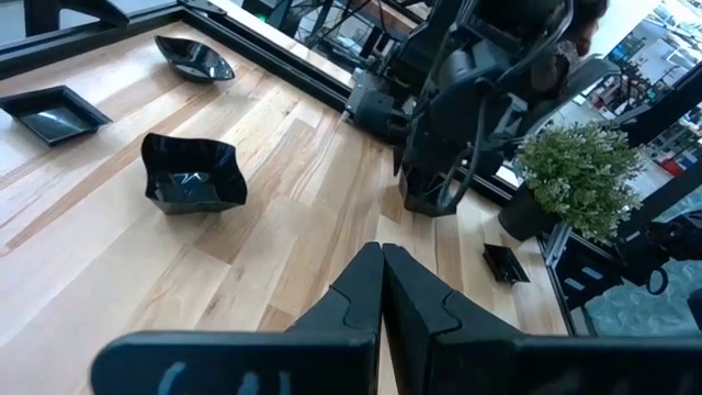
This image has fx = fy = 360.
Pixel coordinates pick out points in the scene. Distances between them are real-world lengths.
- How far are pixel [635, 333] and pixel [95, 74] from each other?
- 2681 mm
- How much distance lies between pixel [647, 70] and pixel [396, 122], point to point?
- 5610 mm
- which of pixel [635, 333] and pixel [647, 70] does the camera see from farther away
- Pixel [647, 70]
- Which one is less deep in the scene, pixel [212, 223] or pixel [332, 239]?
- Pixel [212, 223]
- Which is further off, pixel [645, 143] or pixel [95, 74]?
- Pixel [645, 143]
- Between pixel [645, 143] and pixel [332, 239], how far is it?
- 516 mm
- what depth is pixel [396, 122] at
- 617 mm
